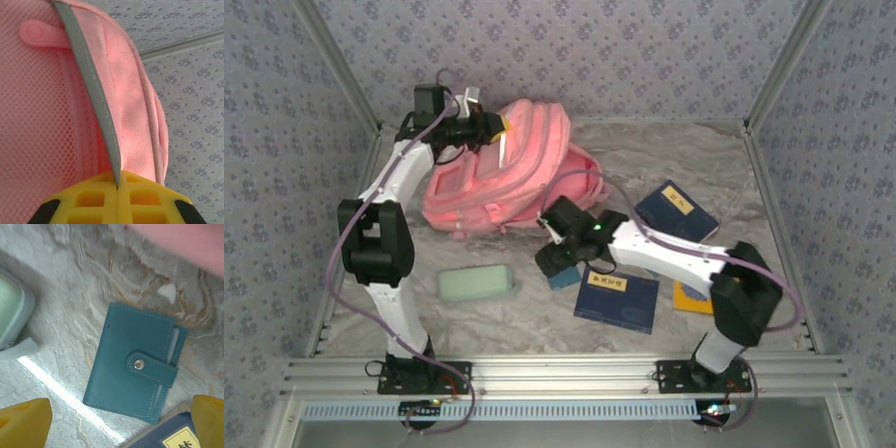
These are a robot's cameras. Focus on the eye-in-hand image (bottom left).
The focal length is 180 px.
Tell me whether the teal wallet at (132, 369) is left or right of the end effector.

Right!

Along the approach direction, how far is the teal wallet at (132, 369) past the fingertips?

77 millimetres in the pointing direction.

